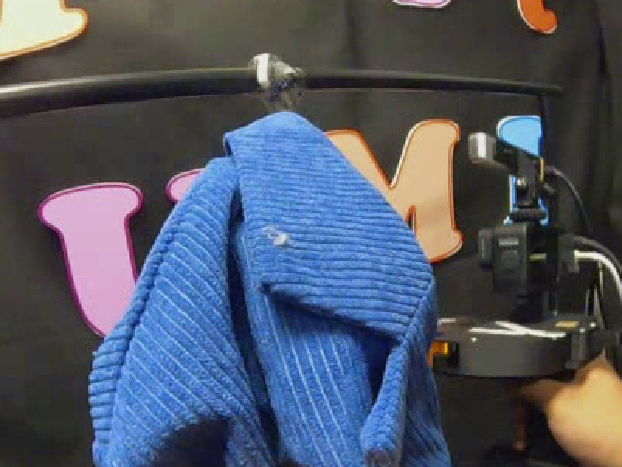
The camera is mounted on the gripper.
Operator: Compute the depth of the surface at (234, 103) in camera coordinates.
Robot: 0.710 metres
Operator: i need the depth for the surface at (171, 58)
Robot: 0.652 metres
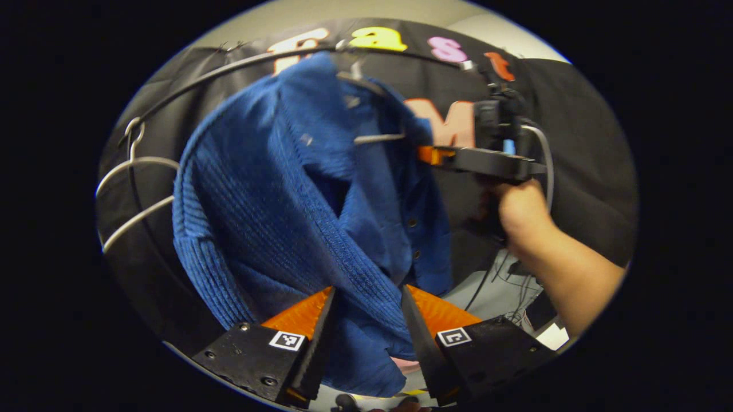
Operator: Compute the depth of the surface at (488, 106) in camera coordinates.
Robot: 0.150 metres
Operator: i need the depth for the surface at (437, 323)
Robot: 0.077 metres
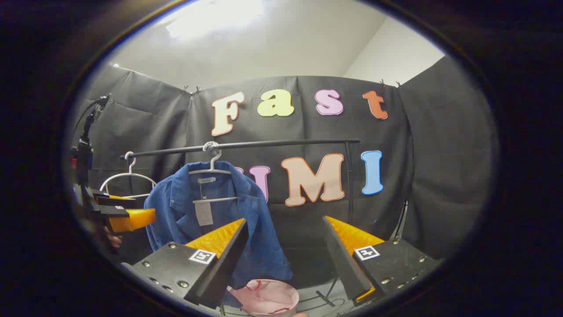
Operator: Compute the depth of the surface at (306, 161) in camera coordinates.
Robot: 0.765 metres
Operator: i need the depth for the surface at (212, 208)
Robot: 0.342 metres
